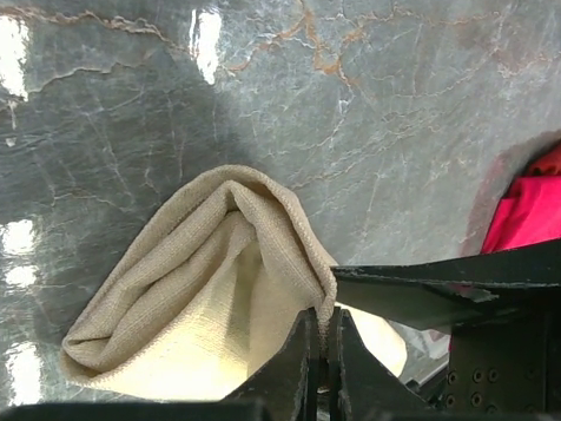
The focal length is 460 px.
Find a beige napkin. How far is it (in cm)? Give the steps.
Location: (202, 300)
Edges: (72, 378), (307, 223)
Apparent size = √((307 - 72)² + (378 - 223)²) = 282 px
Physical size ≈ 9.7 cm
Distance = focal length · physical size / apparent size = 460 · 9.7 / 282 = 15.8 cm
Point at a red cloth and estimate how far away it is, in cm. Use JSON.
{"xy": [542, 208], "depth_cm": 45.3}
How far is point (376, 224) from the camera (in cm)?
28.1
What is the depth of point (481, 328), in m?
0.193
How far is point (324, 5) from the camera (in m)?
0.170
